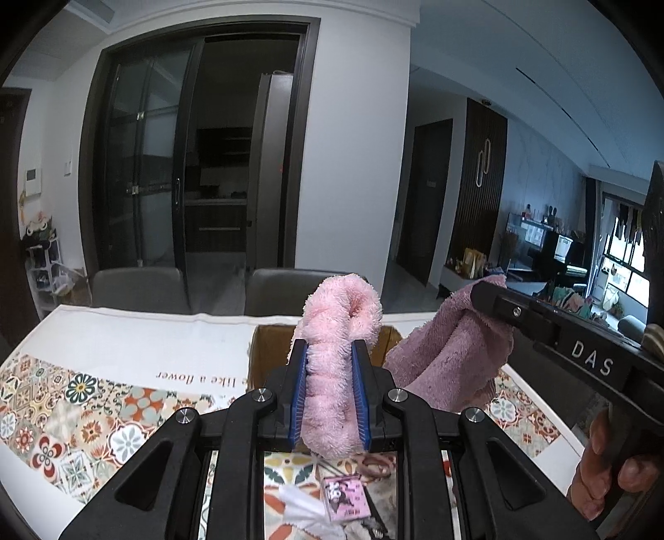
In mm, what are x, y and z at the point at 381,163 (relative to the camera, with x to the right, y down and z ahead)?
(300, -685, 1338)

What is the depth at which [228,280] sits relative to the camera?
2509mm

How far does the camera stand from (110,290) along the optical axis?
1.940ft

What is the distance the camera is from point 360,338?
0.122 metres

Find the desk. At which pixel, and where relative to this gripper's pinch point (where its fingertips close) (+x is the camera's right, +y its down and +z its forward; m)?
(125, 341), offset (-0.515, 0.113, 0.350)

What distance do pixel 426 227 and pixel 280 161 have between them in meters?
2.211

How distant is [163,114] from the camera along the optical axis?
1.049 m

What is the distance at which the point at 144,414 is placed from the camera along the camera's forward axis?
320mm

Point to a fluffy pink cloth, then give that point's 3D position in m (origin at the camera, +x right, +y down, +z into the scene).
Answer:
[338,332], at (0.004, 0.022, 0.113)

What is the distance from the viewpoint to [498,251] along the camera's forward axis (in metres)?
2.607

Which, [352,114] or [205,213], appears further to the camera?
[205,213]

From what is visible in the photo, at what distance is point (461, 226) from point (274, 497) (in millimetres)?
2790

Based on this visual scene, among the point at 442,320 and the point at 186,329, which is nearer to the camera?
the point at 442,320

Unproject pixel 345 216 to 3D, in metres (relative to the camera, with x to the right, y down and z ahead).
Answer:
(0.091, -0.378, 1.431)

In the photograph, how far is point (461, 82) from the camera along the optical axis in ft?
5.189

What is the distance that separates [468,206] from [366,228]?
160.1cm

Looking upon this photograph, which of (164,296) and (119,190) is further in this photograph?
(119,190)

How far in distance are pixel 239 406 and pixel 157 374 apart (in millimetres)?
499

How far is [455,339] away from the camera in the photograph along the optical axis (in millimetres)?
149
